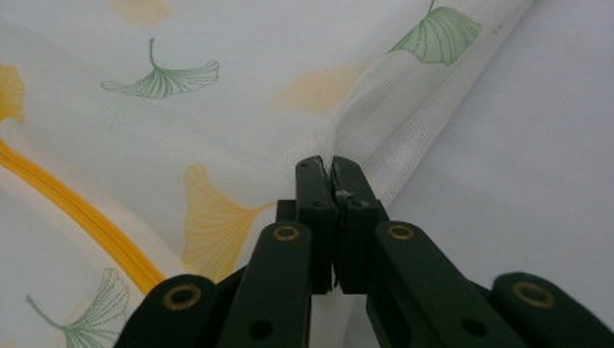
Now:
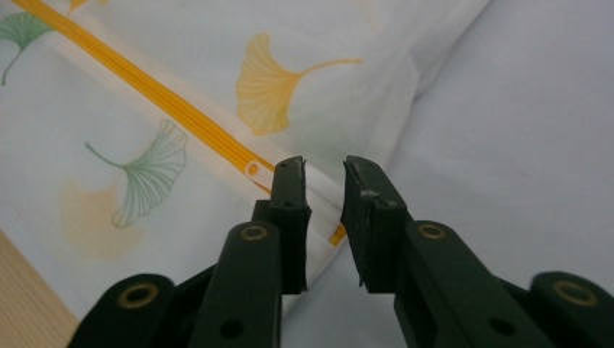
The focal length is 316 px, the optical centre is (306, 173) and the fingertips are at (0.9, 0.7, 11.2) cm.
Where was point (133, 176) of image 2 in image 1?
[72, 342]
